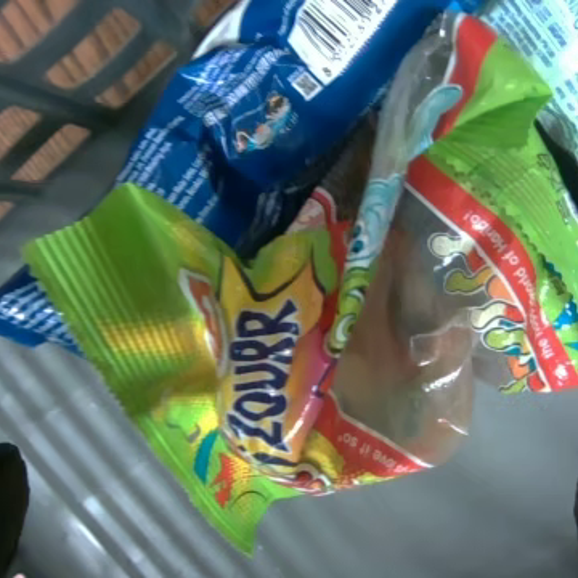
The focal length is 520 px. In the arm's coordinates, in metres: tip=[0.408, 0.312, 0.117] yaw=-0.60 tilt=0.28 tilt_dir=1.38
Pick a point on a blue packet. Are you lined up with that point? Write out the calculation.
Blue packet: at (276, 89)
Spot straight below the gripper: (300, 426)
Error right in the image ≈ -0.011 m
Error up in the image ≈ 0.076 m
Image right, in the arm's axes = (cos(yaw), sin(yaw)) = (cos(-0.60), sin(-0.60)) = (0.825, -0.565)
Image up, in the arm's axes = (-sin(yaw), cos(yaw)) = (0.565, 0.825)
Move = error right × image right + error up × image up = -0.011 × (0.825, -0.565) + 0.076 × (0.565, 0.825) = (0.034, 0.069) m
Target = tip + move = (0.408, 0.312) + (0.034, 0.069) = (0.442, 0.381) m
Distance to move = √(0.034² + 0.069²) = 0.077 m
Lined up (within 0.02 m)? 0.077 ≥ 0.02, so no
